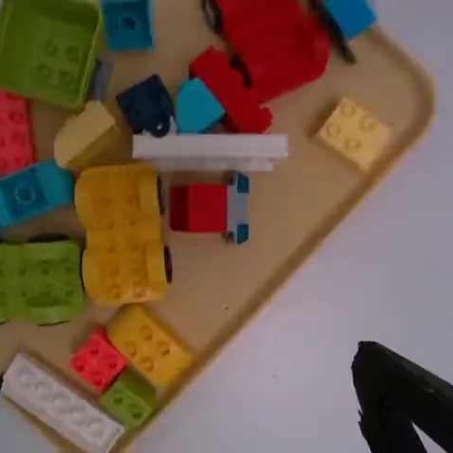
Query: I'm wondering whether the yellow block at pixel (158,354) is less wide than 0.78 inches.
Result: No
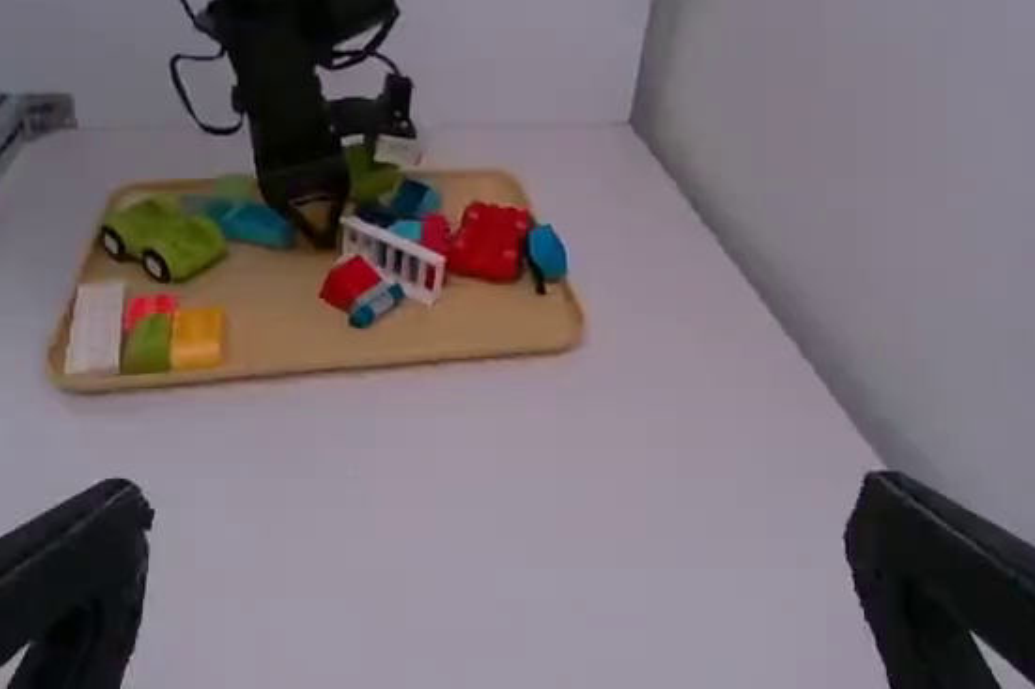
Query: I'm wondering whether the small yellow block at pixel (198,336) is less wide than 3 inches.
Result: Yes
